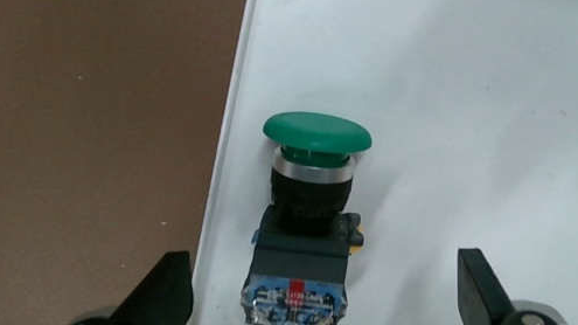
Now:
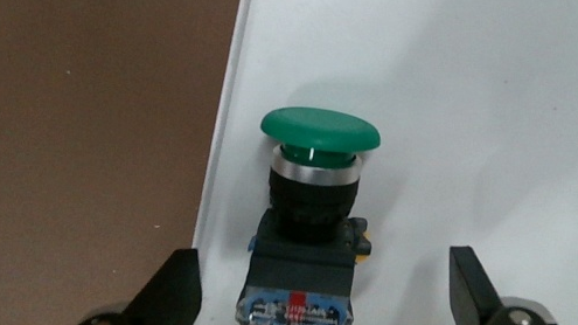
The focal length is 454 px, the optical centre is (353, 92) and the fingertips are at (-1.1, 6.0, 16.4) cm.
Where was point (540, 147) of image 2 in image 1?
[521, 147]
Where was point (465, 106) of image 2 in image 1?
[450, 110]
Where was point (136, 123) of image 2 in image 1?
[143, 125]
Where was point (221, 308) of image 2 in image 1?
[226, 295]
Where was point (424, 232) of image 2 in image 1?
[414, 224]
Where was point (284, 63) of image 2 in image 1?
[284, 71]
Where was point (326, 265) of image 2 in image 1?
[322, 255]
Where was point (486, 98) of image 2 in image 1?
[470, 103]
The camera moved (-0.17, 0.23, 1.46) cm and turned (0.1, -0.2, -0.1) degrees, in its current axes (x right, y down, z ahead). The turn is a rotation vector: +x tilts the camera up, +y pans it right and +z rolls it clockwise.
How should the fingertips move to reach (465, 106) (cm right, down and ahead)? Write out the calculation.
Match in image 1: (450, 110)
Lens distortion: small
Without the rotation = (450, 110) rotated by (-0.1, 0.2, 0.1) degrees = (452, 111)
Shift in x = 452 - 465 = -13 px
Pixels from centre = 452 - 353 = 99 px
Depth = (focal length * move right - pixels from centre * move ahead) / shift = (454 * (-0.17) - 99 * 1.46) / (-13) = (-77.18 - 144.54) / (-13) = -221.72 / (-13) = 17.1 cm
Right of the camera = (x - centre x) * depth / focal length = (465 - 353) * 17.1 / 454 = 4.2 cm
Down from the camera = (y - centre y) * depth / focal length = (106 - 92) * 17.1 / 454 = 0.5 cm
From the fingertips = (right, down, depth) - fingertips = (4.2, 0.5, 17.1) - (-1.1, 6.0, 16.4) = (5.3, -5.5, 0.7) cm
Between the fingers? no
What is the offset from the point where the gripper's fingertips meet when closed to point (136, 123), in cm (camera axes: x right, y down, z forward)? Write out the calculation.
Match in image 1: (143, 125)
Lens distortion: small
Without the rotation = (143, 125) rotated by (-0.1, 0.2, 0.1) degrees = (145, 125)
Shift in x = 145 - 136 = 9 px, too small to triangulate
Estimated depth: about 24.2 cm
Right of the camera = (x - centre x) * depth / focal length = (136 - 353) * 24.2 / 454 = -11.6 cm
Down from the camera = (y - centre y) * depth / focal length = (123 - 92) * 24.2 / 454 = 1.7 cm
From the fingertips = (right, down, depth) - fingertips = (-11.6, 1.7, 24.2) - (-1.1, 6.0, 16.4) = (-10.5, -4.3, 7.8) cm
Between the fingers? no
